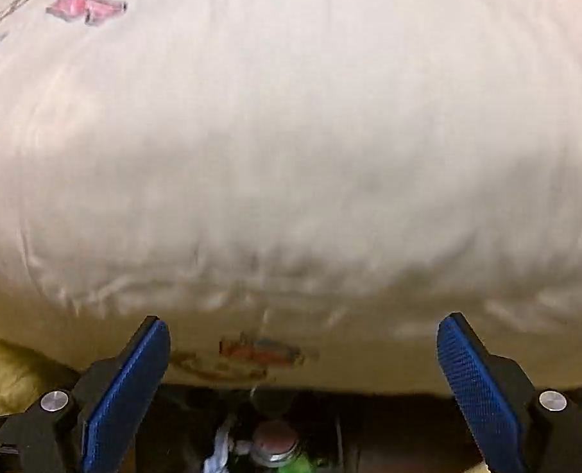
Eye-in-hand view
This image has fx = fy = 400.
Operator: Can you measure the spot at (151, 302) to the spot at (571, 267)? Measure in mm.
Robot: 182 millimetres.
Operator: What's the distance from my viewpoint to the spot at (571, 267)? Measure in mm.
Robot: 126 millimetres.
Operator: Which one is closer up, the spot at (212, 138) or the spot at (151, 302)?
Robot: The spot at (212, 138).
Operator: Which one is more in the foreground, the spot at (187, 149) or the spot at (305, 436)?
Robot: The spot at (187, 149).
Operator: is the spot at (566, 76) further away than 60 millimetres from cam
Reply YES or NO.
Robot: YES.
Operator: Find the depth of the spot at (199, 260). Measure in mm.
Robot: 155 millimetres.
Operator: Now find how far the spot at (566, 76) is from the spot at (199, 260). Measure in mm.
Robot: 168 millimetres.
